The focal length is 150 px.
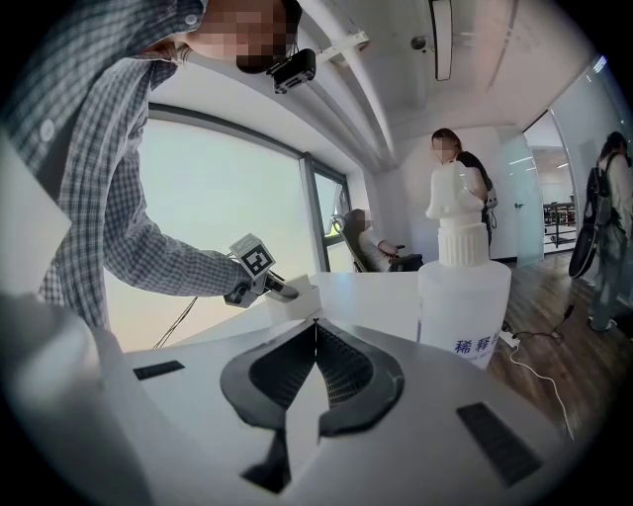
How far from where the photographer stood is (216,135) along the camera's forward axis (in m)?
0.727

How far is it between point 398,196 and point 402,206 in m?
0.206

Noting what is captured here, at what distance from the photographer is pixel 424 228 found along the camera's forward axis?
241.9 centimetres

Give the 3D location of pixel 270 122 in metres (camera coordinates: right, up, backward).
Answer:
(-0.298, 0.825, -0.773)

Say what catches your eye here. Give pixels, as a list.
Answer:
- spray bottle [463,295]

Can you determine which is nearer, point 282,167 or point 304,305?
point 304,305

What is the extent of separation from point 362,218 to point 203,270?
4.702ft

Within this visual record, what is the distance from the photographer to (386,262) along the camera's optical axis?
47.16 inches

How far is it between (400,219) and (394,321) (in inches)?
111.25

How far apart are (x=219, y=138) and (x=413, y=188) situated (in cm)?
298.9

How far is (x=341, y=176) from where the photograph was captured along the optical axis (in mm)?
2068

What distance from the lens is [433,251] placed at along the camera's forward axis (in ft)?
7.857

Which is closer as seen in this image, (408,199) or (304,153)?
(304,153)

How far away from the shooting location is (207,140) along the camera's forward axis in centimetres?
69.0

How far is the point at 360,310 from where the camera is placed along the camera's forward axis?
16.31 inches

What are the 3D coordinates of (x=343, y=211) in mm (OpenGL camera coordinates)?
(399, 552, -2147)

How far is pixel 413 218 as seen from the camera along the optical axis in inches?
98.59

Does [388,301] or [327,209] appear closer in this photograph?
[388,301]
